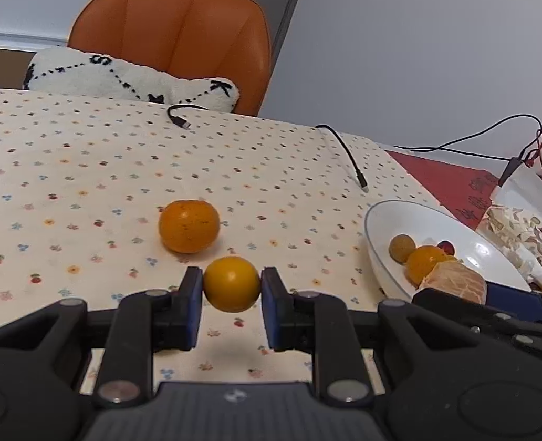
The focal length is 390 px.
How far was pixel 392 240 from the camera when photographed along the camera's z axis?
36.0 centimetres

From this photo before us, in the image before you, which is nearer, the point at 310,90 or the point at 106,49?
the point at 106,49

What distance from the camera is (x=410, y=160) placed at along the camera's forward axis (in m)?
0.695

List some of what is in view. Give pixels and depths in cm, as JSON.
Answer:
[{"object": "floral-clothed counter", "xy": [2, 201], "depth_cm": 23.9}]

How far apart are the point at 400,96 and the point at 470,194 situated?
64.5 centimetres

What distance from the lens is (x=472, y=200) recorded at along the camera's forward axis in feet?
2.100

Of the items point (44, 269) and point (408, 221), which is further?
point (408, 221)

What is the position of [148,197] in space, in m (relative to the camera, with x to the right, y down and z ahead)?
(-0.102, -0.018, 0.315)

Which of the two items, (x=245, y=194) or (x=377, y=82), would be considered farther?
(x=377, y=82)

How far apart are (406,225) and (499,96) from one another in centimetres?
77.2

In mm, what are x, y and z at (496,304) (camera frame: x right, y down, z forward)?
(133, 52, 199)

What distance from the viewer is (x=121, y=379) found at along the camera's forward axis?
64 millimetres

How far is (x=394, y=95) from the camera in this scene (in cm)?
121.7

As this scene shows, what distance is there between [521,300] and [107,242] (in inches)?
10.60

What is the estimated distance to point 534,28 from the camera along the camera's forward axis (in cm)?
76.2

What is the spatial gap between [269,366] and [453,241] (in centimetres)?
27.5

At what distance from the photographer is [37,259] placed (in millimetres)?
216

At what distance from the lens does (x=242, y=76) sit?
32.72 inches
